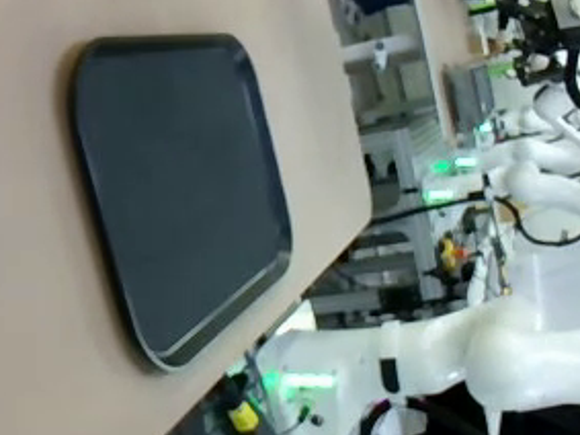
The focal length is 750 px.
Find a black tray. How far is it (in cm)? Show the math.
Location: (169, 124)
Edges: (148, 38), (219, 333)
Apparent size = sqrt((219 - 148)^2 + (333 - 38)^2) = 303 px
True size: about 26.2 cm
Distance = focal length * true size / apparent size = 750 * 26.2 / 303 = 64.9 cm
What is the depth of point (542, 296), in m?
2.553
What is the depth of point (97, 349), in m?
0.499
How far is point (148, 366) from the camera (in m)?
0.553
